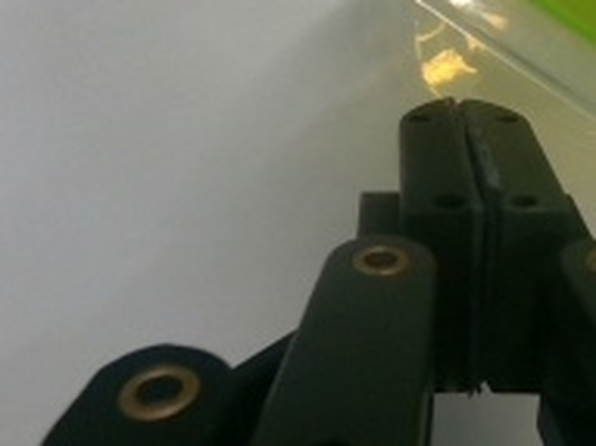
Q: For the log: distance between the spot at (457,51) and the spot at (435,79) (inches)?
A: 0.3 inches
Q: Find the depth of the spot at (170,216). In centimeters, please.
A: 12.0 centimeters
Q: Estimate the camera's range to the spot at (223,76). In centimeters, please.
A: 12.9 centimeters
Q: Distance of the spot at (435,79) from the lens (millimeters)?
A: 119 millimeters
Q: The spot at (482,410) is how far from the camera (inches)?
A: 4.3 inches
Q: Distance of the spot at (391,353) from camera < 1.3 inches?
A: no
